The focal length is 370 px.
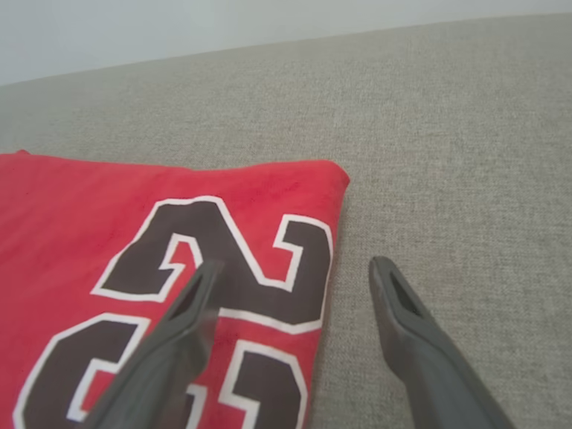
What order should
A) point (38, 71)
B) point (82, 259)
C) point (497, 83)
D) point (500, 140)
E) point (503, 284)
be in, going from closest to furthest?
point (503, 284) < point (82, 259) < point (500, 140) < point (497, 83) < point (38, 71)

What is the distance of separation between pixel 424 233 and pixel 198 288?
3.62 inches

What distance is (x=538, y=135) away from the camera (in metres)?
0.167

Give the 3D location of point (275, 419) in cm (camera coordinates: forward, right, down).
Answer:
(9.2, -0.3, 5.4)

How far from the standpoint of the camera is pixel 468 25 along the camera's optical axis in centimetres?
28.8

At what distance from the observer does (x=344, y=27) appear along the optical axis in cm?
51.0

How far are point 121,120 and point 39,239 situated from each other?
142 millimetres

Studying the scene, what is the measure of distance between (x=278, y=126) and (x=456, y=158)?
10.5 cm

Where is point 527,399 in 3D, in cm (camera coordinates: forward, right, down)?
(9.5, 7.0, 5.3)

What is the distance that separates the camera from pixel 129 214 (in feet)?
0.524

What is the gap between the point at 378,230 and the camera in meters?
0.150

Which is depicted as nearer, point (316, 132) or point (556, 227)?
point (556, 227)

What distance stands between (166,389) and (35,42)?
729 millimetres

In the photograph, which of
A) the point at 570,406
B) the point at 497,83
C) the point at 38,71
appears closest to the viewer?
the point at 570,406

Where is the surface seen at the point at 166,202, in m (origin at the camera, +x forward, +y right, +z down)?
(0.157, -0.049, -0.005)

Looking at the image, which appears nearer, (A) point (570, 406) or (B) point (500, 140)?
(A) point (570, 406)

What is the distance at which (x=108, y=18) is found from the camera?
0.574 metres

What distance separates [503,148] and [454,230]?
5.6 centimetres

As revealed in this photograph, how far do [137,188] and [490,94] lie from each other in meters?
0.188

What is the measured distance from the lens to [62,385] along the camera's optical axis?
103mm

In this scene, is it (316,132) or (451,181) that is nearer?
(451,181)

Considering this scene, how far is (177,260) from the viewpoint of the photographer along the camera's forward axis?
132 mm

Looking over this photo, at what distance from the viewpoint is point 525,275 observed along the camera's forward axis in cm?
12.0
